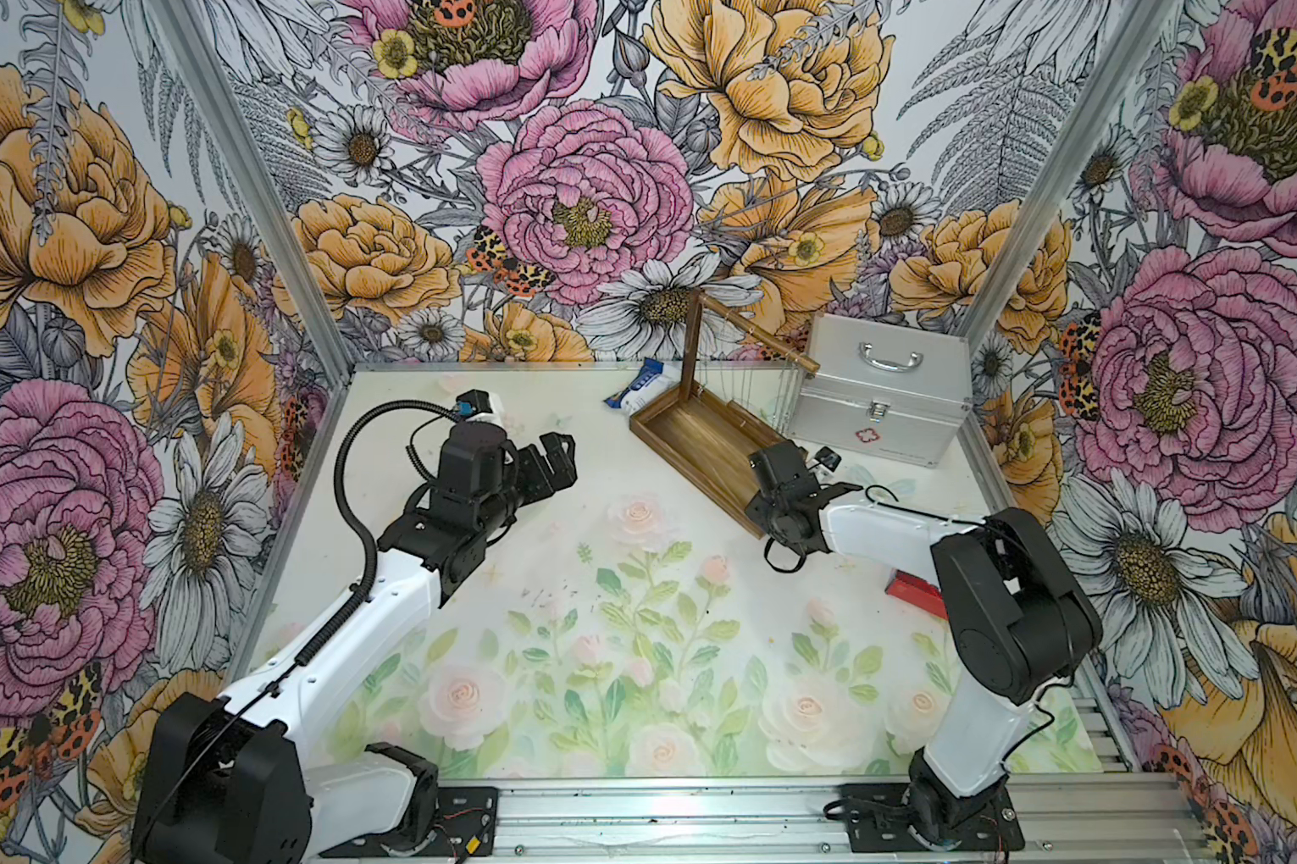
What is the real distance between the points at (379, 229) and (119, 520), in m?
0.560
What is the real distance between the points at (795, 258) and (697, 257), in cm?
16.7
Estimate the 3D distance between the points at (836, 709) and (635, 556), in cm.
34.1
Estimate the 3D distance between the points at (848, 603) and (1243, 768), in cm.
43.7
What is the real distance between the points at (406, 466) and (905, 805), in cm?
69.9
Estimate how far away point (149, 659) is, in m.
0.768
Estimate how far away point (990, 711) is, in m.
0.555
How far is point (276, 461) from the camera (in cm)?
106.1
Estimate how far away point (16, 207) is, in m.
0.597
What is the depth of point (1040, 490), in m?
1.036
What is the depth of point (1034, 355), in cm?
104.8
